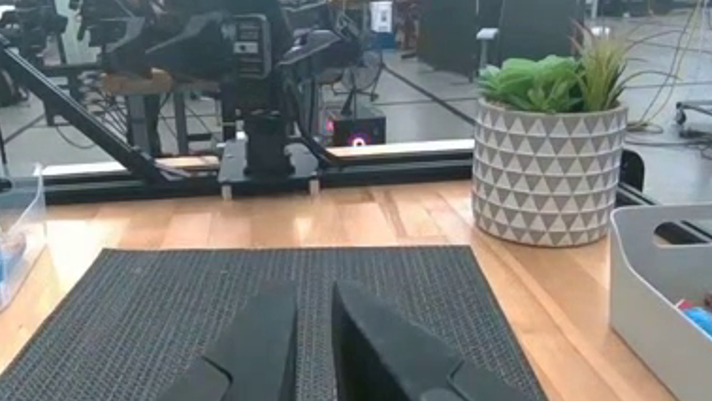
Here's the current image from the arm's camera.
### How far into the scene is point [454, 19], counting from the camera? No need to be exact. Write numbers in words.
Four hundred forty-seven centimetres

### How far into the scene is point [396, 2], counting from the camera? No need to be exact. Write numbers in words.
Four hundred fifty centimetres

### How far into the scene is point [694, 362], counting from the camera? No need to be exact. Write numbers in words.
Thirty-seven centimetres

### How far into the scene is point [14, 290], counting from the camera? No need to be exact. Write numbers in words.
Forty-nine centimetres

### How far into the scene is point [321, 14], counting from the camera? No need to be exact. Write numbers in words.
Eighty-two centimetres

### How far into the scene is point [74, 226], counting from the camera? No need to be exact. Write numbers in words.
Sixty-five centimetres

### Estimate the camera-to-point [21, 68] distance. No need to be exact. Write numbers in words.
Sixty-six centimetres

